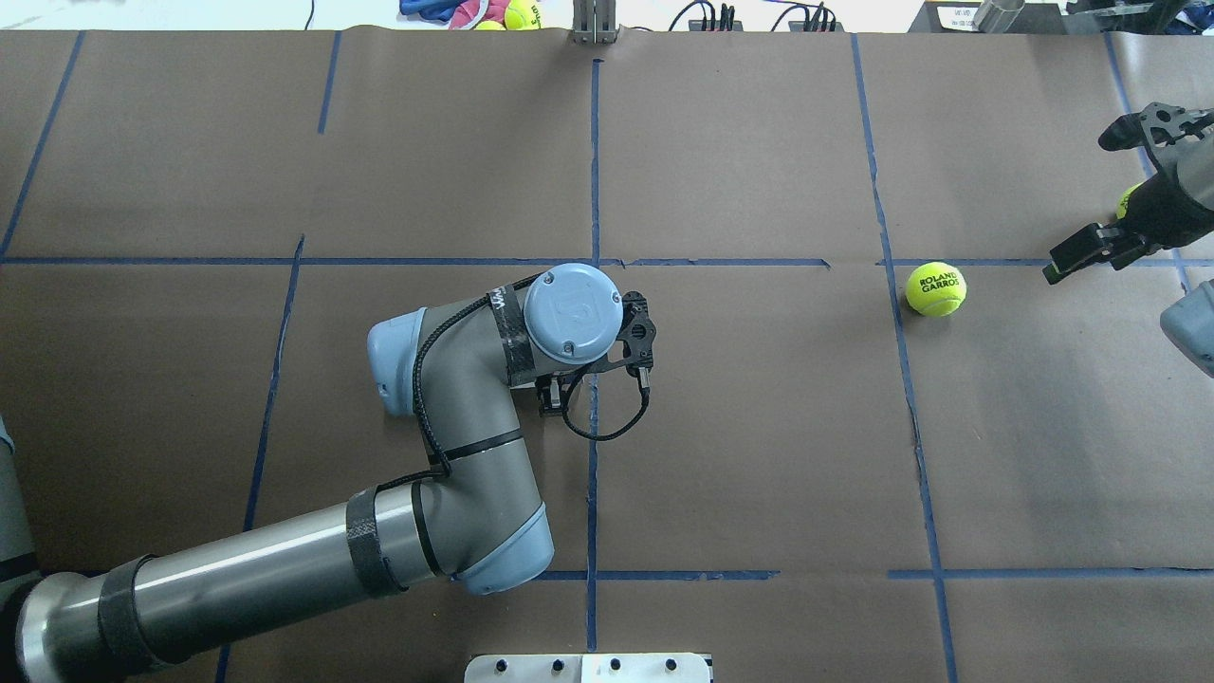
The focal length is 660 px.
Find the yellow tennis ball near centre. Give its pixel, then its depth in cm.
(932, 288), 82.3 cm
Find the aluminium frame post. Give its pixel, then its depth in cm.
(595, 21), 99.2 cm
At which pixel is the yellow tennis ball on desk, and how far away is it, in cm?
(518, 14), 111.6 cm
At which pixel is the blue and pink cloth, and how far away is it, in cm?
(460, 12), 116.6 cm
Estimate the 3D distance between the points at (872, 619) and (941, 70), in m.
0.808
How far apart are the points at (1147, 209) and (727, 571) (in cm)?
56.6
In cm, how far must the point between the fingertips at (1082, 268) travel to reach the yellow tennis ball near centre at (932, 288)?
16.2
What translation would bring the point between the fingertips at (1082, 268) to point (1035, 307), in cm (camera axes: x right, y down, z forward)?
0.9, 4.1, 10.1
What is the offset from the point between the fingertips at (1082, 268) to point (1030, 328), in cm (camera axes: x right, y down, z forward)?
-0.7, 6.9, 8.5
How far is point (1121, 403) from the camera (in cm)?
83.0
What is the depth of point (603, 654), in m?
0.713
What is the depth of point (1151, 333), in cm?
86.5
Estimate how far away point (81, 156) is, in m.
0.943
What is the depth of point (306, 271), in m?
0.887
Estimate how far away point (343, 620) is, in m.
0.736
